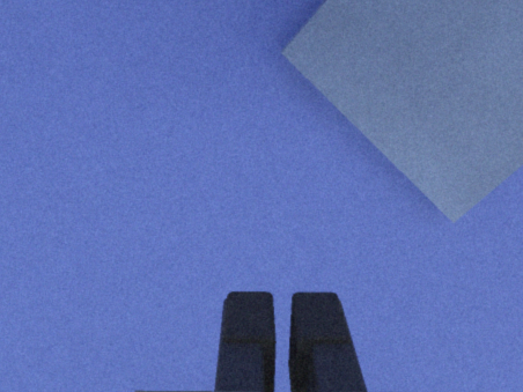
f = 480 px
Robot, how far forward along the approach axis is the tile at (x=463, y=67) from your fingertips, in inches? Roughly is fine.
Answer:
Roughly 4 inches ahead of the tips.
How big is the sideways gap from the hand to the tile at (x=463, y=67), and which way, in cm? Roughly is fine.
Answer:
7 centimetres to the right to line up with the tile at (x=463, y=67).
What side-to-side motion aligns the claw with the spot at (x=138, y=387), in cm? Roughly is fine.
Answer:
About 7 centimetres to the left, I think.
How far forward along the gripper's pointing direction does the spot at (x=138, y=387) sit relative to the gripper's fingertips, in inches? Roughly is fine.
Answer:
About 4 inches along the axis.
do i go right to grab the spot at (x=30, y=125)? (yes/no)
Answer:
No.
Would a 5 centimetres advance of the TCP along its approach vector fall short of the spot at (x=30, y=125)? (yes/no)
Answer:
Yes.
